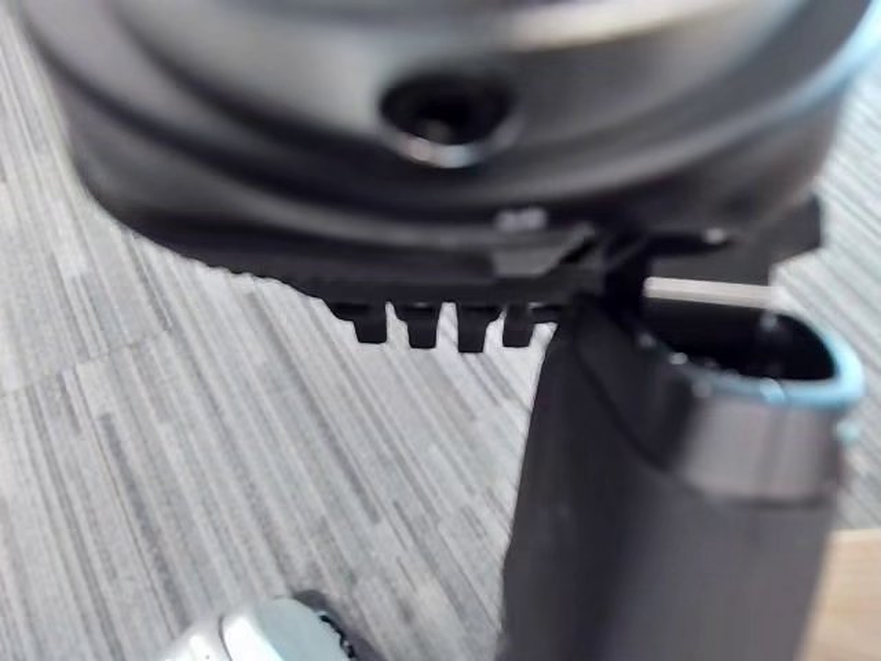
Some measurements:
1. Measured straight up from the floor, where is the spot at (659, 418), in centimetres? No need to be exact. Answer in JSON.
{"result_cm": 59}
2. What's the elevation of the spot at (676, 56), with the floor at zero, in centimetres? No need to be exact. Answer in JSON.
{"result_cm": 61}
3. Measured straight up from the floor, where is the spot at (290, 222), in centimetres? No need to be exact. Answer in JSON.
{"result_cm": 59}
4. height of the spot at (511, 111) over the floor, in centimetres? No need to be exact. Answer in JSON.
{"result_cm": 60}
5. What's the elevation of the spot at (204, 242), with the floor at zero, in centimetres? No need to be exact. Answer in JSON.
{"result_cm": 58}
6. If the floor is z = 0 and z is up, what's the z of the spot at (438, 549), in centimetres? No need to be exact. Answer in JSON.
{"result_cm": 0}
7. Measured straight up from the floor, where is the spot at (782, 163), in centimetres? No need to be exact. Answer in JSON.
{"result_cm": 60}
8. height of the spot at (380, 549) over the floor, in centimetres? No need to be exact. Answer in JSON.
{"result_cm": 0}
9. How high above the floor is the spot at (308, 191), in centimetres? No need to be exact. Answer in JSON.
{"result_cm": 59}
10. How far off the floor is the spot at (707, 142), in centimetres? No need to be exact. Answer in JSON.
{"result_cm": 60}
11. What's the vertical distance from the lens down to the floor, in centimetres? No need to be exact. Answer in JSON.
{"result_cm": 63}
